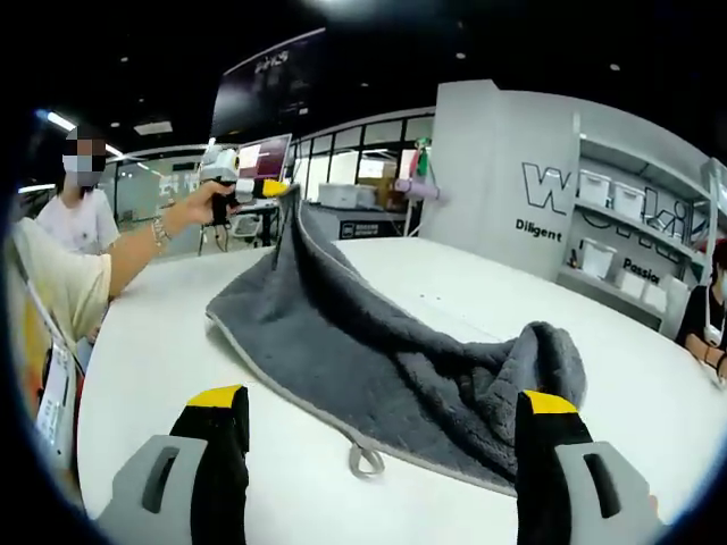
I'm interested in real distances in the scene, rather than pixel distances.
distance between the spot at pixel <368, 192> and the spot at pixel <317, 476>:
2827 mm.
distance between the spot at pixel <303, 365> and the spot at pixel <544, 227>:
2569 mm.
distance between the spot at pixel <350, 393> and the spot at pixel <347, 453>:
66 mm.
the spot at pixel <347, 453> camera depth:
156 mm.
